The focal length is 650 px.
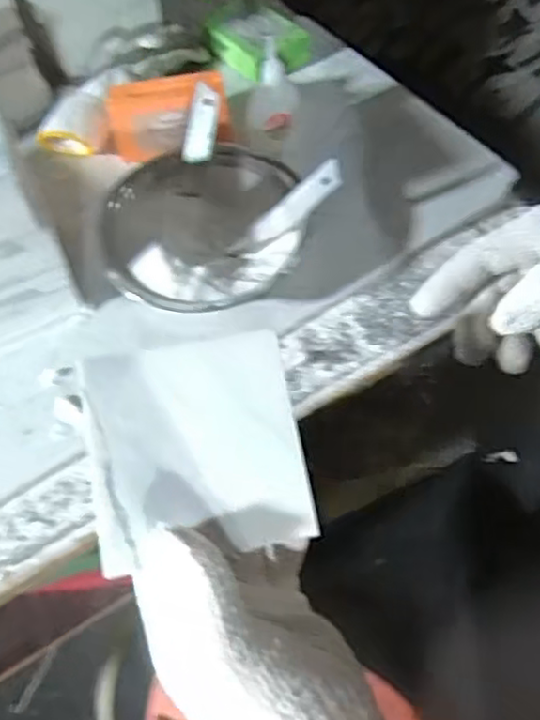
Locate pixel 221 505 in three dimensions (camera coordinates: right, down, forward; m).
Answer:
(-0.024, 0.067, 0.319)

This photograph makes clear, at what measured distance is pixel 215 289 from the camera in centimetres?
42.1

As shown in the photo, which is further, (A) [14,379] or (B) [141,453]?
(A) [14,379]

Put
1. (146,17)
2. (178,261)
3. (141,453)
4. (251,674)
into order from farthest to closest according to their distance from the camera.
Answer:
(146,17), (178,261), (141,453), (251,674)

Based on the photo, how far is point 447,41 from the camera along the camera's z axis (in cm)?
158.4

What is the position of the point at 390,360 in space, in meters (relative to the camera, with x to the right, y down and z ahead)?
(0.080, -0.001, 0.455)

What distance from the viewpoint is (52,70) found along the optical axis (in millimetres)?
533

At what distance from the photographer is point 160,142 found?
508 mm

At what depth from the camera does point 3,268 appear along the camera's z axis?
1.267 ft

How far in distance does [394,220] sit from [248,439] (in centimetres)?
24.3

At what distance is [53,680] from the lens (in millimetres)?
1108

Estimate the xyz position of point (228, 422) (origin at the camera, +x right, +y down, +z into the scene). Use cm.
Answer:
(-2.0, 2.9, 32.1)

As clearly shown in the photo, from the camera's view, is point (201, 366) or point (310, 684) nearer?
point (310, 684)

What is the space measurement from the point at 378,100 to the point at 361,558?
0.378m

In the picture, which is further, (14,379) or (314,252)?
(314,252)

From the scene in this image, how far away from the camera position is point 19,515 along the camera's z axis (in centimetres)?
39.9

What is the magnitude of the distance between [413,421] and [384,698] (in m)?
0.927

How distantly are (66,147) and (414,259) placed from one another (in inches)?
11.74

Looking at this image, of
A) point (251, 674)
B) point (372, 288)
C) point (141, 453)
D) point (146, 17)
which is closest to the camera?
point (251, 674)

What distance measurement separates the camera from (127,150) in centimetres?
51.0

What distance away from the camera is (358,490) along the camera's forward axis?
1.068 metres

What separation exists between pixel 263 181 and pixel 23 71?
22.5 centimetres

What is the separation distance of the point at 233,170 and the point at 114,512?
0.272 metres
